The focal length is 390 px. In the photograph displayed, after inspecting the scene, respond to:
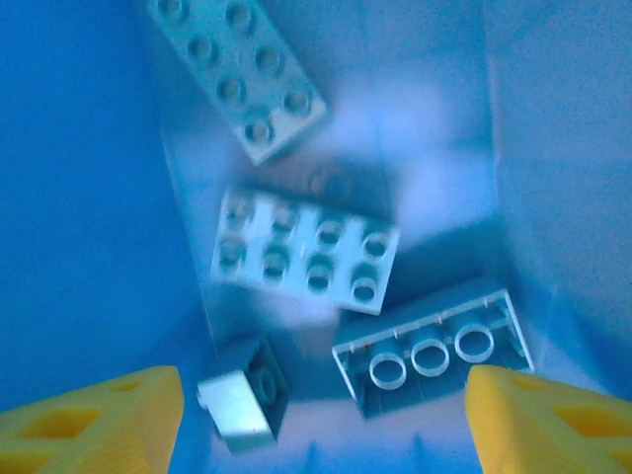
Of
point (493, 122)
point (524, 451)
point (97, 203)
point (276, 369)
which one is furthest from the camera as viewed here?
point (276, 369)

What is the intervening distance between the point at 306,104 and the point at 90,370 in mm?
104

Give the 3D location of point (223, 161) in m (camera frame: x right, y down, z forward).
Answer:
(-0.037, -0.032, 0.154)

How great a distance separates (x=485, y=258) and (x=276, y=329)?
90 mm

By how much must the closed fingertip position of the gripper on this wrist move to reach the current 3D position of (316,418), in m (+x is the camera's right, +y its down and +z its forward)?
(-0.002, 0.046, 0.081)

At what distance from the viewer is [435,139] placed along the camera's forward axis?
0.468 ft

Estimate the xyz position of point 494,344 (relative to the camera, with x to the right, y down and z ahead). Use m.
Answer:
(0.064, 0.037, 0.139)

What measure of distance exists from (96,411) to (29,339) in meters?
0.037

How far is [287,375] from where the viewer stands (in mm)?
171

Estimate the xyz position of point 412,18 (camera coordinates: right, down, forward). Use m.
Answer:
(0.033, -0.078, 0.134)

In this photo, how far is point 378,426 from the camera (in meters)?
0.171

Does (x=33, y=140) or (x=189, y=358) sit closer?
(x=33, y=140)

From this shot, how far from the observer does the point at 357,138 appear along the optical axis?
146 mm

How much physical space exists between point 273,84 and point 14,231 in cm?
8.6

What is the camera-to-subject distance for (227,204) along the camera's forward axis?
5.57 inches

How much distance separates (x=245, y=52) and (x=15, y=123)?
0.070 metres

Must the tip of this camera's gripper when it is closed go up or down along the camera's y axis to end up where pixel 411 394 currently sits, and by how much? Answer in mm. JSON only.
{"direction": "down", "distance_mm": 24}

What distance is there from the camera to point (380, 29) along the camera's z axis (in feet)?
0.448

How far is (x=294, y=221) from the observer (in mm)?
139

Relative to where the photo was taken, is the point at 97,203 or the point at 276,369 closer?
the point at 97,203

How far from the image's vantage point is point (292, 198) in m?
0.154

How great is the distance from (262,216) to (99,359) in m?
0.068

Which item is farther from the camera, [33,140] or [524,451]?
[33,140]

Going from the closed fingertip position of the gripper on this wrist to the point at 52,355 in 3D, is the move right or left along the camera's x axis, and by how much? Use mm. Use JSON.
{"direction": "left", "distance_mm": 68}

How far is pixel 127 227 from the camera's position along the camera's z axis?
0.129 metres

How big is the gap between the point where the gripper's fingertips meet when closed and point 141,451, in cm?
4.1

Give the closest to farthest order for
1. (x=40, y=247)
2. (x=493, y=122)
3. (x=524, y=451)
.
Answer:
(x=524, y=451), (x=40, y=247), (x=493, y=122)
